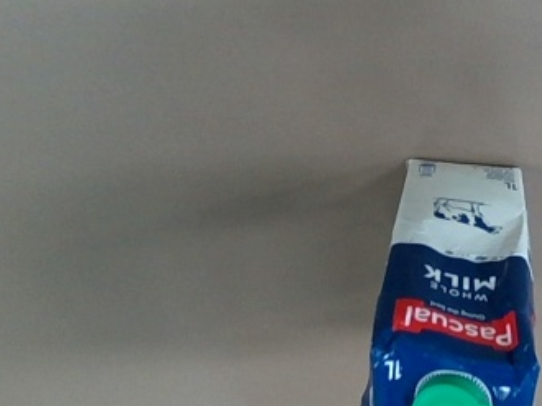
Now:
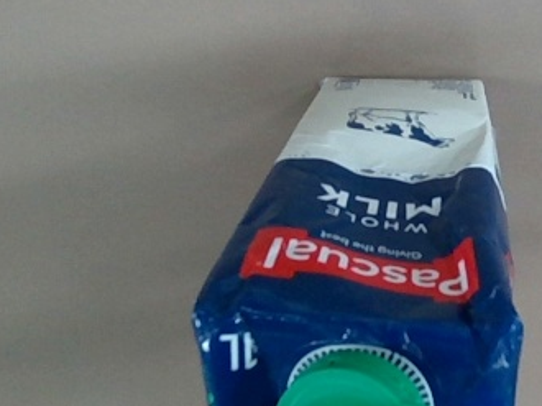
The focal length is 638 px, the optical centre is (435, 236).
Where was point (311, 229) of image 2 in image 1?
[424, 299]
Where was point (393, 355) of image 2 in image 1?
[473, 378]
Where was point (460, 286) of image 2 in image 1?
[507, 340]
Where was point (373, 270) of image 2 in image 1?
[460, 327]
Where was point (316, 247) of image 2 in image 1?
[429, 313]
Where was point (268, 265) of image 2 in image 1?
[406, 324]
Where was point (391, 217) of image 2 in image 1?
[466, 289]
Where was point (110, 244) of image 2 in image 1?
[245, 261]
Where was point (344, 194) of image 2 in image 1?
[438, 272]
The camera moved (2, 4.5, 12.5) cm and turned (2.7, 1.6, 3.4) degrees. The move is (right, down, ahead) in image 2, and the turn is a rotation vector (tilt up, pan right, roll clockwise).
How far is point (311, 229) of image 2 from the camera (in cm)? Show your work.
Match in image 1: (424, 299)
Lens distortion: small
With the camera's turn undone = (424, 299) rotated by (-2.7, -1.6, -3.4) degrees = (411, 331)
Disparity in y = 331 - 229 = 102 px
Pixels from centre = 331 - 236 = 95 px
Depth = (focal length · move down - pixels from centre · move ahead) / disparity = (638 · 4.5 - 95 · 12.5) / 102 = (2871 - 1187.5) / 102 = 1683.5 / 102 = 16.5 cm
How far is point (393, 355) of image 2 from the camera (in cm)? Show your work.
Match in image 1: (473, 378)
Lens distortion: small
With the camera's turn undone = (473, 378) rotated by (-2.7, -1.6, -3.4) degrees = (465, 408)
Disparity in x = 465 - 393 = 72 px
Pixels from centre = 465 - 435 = 30 px
Depth = (focal length · move right - pixels from centre · move ahead) / disparity = (638 · 2 - 30 · 12.5) / 72 = (1276 - 375) / 72 = 901 / 72 = 12.5 cm
